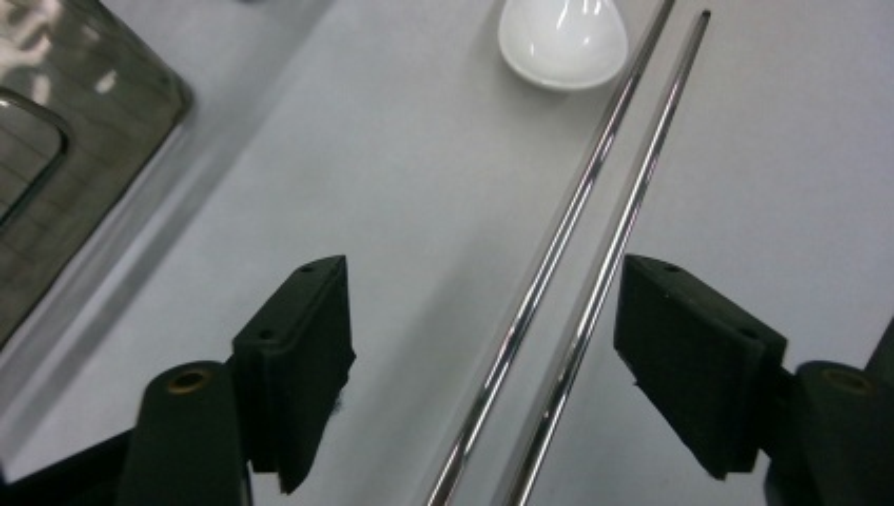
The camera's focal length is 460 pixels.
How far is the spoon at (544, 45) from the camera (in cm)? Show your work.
Actual size ≈ 4.3 cm
Edge pixels: (500, 45), (627, 45)
Apparent size = 627 − 500 = 127 px
Distance = focal length × actual size / apparent size = 460 × 4.3 / 127 = 15.6 cm
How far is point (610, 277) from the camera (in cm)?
15.5
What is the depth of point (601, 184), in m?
0.159
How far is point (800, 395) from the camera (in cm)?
6.1
